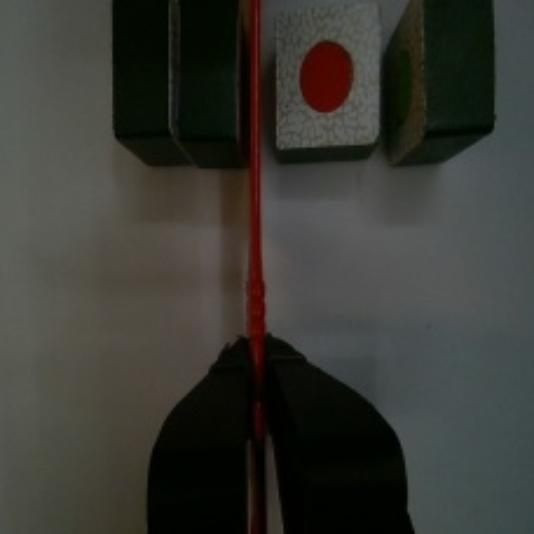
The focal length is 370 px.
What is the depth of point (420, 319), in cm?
14.9
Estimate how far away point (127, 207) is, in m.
0.16
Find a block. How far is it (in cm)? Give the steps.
Position in the image: (326, 59)
Edge pixels: (277, 81), (378, 81)
Span in pixels = 378 - 277 = 101 px
Real span: about 3.2 cm
Depth = focal length * real span / span in pixels = 370 * 3.2 / 101 = 11.7 cm
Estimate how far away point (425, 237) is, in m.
0.15
